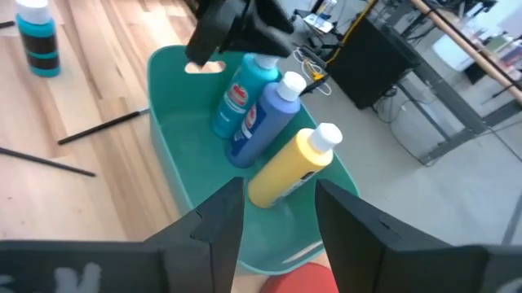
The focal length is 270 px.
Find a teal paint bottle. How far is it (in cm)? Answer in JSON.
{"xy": [37, 27], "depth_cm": 29.4}
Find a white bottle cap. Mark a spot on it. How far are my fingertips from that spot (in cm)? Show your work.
Where the fingertips would meet: at (284, 193), depth ≈ 10.9 cm
White bottle cap: at (265, 60), depth ≈ 31.6 cm
Ahead = object depth − fingertip depth = 31.6 − 10.9 = 20.7 cm
Right of the fingertips ≈ -0.3 cm
Down from the fingertips ≈ -12.3 cm
Straight-line distance = √(ahead² + right² + down²) = √(20.7² + (-0.3)² + (-12.3)²) = 24.1 cm
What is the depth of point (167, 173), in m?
0.322
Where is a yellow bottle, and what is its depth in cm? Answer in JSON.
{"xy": [305, 155], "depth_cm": 28.1}
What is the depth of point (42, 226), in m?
0.259
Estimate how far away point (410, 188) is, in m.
2.082
